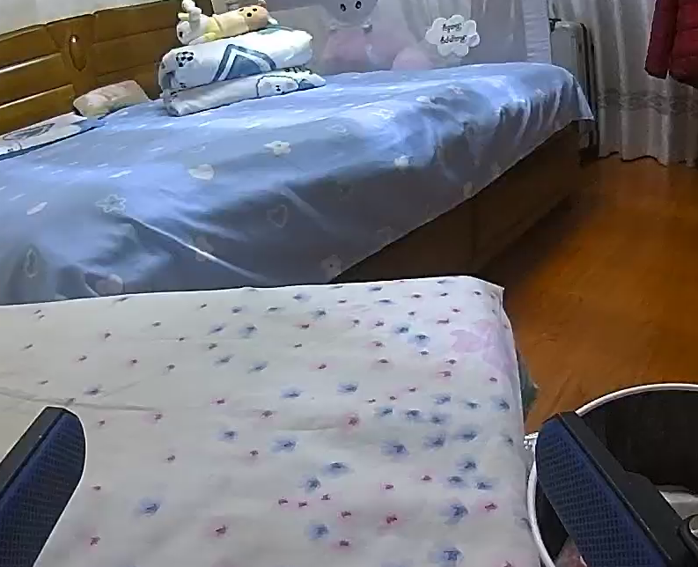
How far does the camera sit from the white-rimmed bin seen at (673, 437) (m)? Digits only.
0.33
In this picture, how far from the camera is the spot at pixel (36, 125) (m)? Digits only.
2.11
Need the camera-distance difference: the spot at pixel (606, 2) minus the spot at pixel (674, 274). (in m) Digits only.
0.69
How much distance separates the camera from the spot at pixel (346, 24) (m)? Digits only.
2.29
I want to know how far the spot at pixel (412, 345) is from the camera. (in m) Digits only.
0.40
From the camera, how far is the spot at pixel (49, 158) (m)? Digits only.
1.49
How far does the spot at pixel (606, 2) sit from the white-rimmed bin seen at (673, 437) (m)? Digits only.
2.38
